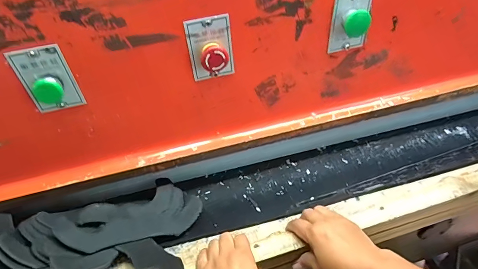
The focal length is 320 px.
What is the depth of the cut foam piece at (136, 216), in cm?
52.8
